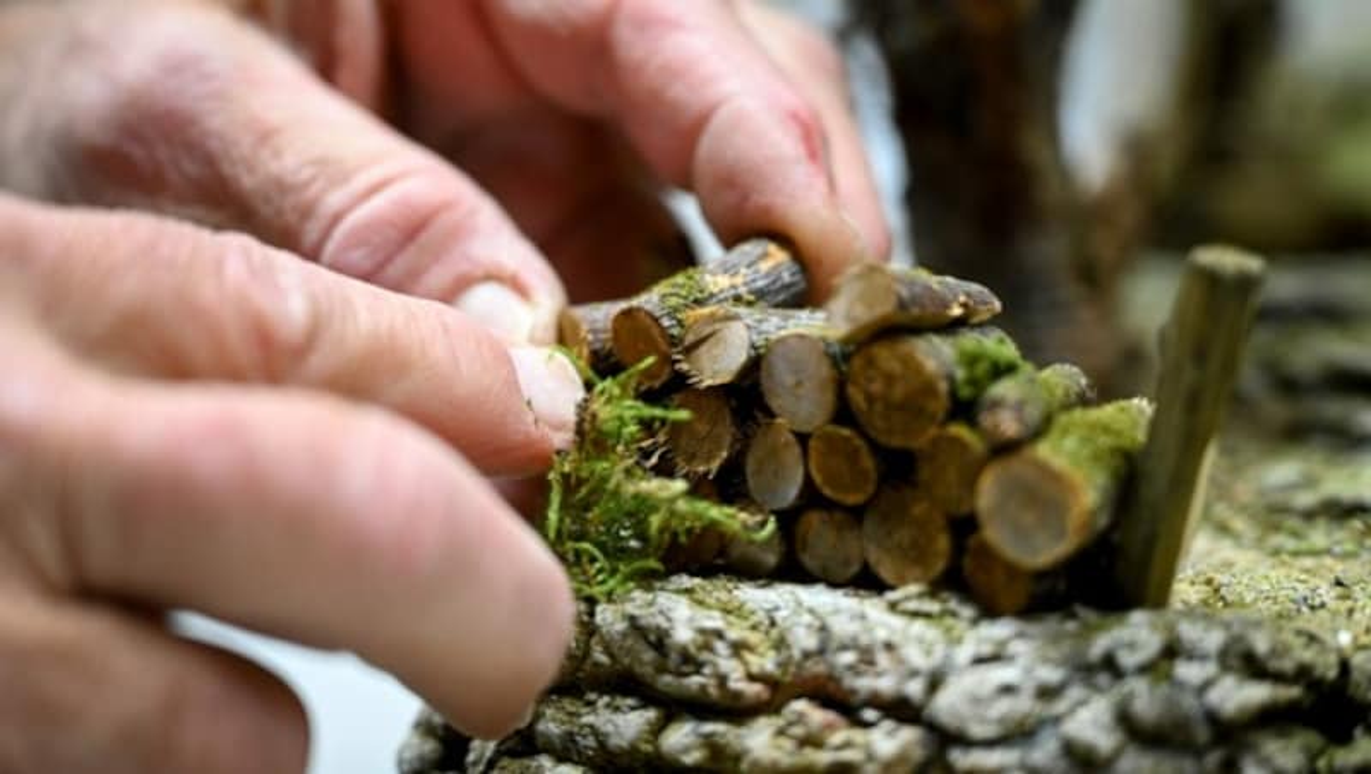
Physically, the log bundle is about 2.5 inches in length.
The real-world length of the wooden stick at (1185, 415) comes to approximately 1.4 inches.
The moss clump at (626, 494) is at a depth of 9.7 inches.
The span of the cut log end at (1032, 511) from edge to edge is 0.5 inches.
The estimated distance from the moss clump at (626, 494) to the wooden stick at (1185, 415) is 2.6 inches.
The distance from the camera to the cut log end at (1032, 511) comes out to 8.6 inches.
